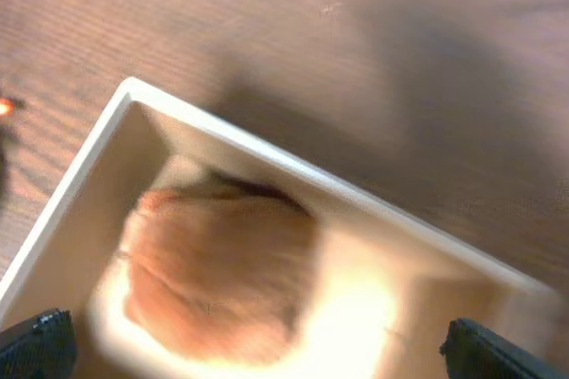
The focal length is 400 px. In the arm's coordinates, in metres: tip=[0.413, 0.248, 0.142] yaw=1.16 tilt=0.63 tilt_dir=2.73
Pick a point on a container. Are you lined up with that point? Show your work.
Container: pixel (405, 279)
Spot straight below the gripper: (257, 306)
Offset right in the picture ≈ 0.094 m
Offset up in the picture ≈ 0.016 m
Picture right, in the arm's axes = (cos(yaw), sin(yaw)) = (cos(1.16), sin(1.16)) = (0.399, 0.917)
Picture up, in the arm's axes = (-sin(yaw), cos(yaw)) = (-0.917, 0.399)
Move = offset right * picture right + offset up * picture up = 0.094 * (0.399, 0.917) + 0.016 * (-0.917, 0.399) = (0.023, 0.093) m
Target = tip + move = (0.413, 0.248) + (0.023, 0.093) = (0.436, 0.341) m
Length of the move = sqrt(0.023^2 + 0.093^2) = 0.096 m
Lined up (within 0.02 m)? 0.096 >= 0.02, so no
